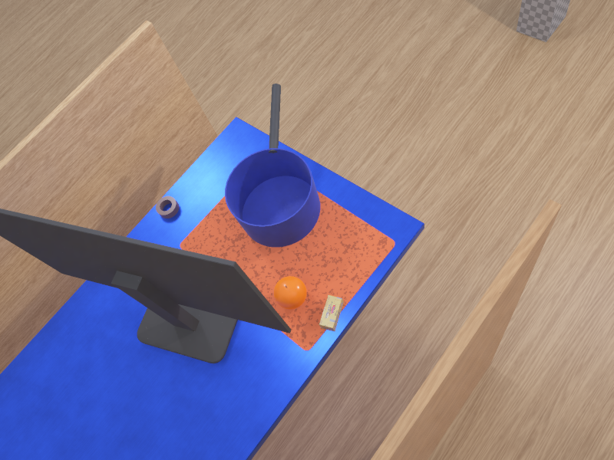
1. Depth-wise, the box seen at <331, 313> or point <174, 215>: which comes first? Reply in plain English.
It's the box seen at <331, 313>.
2. Depth to point <146, 195>, please. (Unit: m) Reply in plain English.
1.63 m or so.
3. Please compare the monitor seen at <153, 283> and the pot seen at <273, 191> and say which is nearer to the camera. Reply in plain English.
I'd say the monitor.
4. Which is farther out, point <24, 189> or point <474, 169>? Reply in plain English.
point <474, 169>
5. Can you measure point <174, 215> to point <24, 189>? (Unit: m) Reply in plain English.
0.36 m or so.
6. Taking point <131, 386> as the reference, how far behind it is point <443, 41> in depth? (Unit: m) Reply in plain English.
1.31 m, approximately.
7. I need to know: is point <280, 168> over 3 m from the camera?
No.
